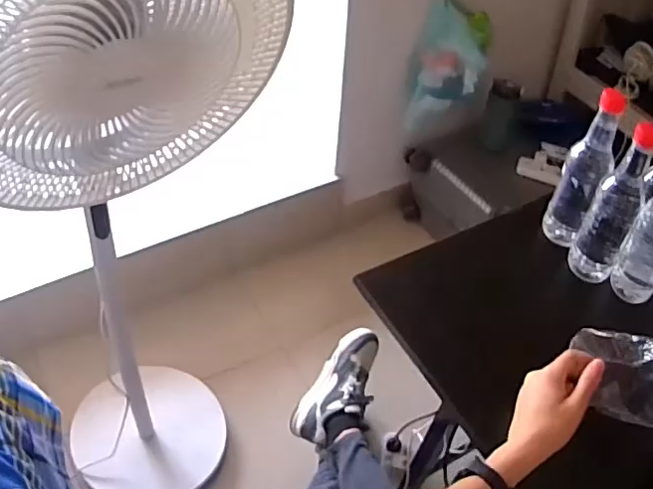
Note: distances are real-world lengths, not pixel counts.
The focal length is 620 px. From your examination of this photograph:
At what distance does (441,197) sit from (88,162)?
1.190 metres

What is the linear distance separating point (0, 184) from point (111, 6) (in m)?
0.223

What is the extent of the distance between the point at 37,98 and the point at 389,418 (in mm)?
1040

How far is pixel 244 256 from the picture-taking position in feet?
5.510

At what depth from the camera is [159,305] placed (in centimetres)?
157.2

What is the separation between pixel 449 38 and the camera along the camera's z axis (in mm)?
1483

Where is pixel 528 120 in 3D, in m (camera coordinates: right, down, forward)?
(0.616, -0.369, 1.753)

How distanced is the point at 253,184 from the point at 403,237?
0.505 metres

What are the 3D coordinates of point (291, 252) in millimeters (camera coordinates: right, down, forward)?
(-99, 23, 1719)

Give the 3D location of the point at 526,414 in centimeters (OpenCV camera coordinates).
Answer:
(20.6, 16.9, 58.0)

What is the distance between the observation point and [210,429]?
1308 millimetres

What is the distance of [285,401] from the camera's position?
1436 mm

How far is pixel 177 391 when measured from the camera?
136.6 cm

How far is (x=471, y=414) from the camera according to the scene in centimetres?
65.0

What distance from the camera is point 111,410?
1.193 m

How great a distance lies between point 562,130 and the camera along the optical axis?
5.946 feet

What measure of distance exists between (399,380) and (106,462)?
0.674 meters
